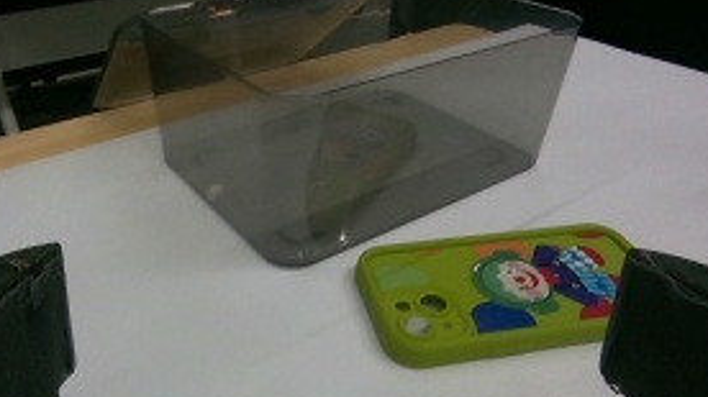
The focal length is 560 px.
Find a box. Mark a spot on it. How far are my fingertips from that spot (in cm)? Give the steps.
Where the fingertips would meet: at (332, 286), depth: about 11.4 cm
Box: at (355, 88), depth: about 25.2 cm
Forward = object depth - fingertip depth = 25.2 - 11.4 = 13.8 cm
Right of the fingertips: about 2.2 cm
Down from the fingertips: about -8.0 cm
Distance = sqrt(forward^2 + right^2 + down^2) = sqrt(13.8^2 + 2.2^2 + (-8.0)^2) = 16.1 cm
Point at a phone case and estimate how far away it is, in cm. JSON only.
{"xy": [493, 293], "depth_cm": 27.1}
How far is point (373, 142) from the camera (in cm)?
27.8
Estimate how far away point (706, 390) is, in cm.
7.2
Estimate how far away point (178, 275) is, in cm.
29.7
